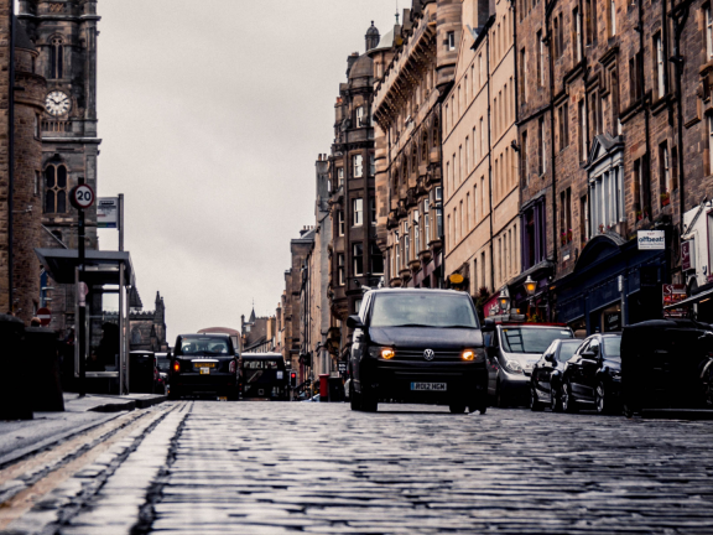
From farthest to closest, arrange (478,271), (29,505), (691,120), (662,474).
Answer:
1. (478,271)
2. (691,120)
3. (662,474)
4. (29,505)

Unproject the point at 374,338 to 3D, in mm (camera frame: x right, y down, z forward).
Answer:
(264, 1046, 22172)

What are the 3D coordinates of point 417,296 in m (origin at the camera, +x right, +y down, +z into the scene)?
(0.94, 0.45, 23.27)

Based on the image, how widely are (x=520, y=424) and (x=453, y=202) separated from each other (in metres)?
58.6

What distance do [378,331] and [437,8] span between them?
172 ft

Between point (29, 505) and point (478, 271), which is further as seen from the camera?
point (478, 271)

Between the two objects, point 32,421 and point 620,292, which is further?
point 620,292

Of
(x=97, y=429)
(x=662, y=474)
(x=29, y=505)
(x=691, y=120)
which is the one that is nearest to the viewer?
(x=29, y=505)

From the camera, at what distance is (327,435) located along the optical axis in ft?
43.5

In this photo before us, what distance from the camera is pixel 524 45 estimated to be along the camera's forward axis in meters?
57.0

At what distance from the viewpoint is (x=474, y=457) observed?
10120 millimetres

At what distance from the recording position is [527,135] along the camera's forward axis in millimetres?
56639

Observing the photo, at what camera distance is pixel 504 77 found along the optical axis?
61066 millimetres

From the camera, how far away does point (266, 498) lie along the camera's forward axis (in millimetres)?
6847

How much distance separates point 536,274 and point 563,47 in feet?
26.7

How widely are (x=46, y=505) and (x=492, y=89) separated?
5910 cm

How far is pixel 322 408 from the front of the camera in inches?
968

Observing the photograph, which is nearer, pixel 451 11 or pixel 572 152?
pixel 572 152

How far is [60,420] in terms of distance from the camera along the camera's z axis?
15297 mm

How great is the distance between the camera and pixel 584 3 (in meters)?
48.4

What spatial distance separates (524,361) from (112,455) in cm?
2367

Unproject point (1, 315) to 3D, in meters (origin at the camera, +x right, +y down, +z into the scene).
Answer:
(-3.29, 0.44, 13.89)

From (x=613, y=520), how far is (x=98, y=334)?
91.5 feet
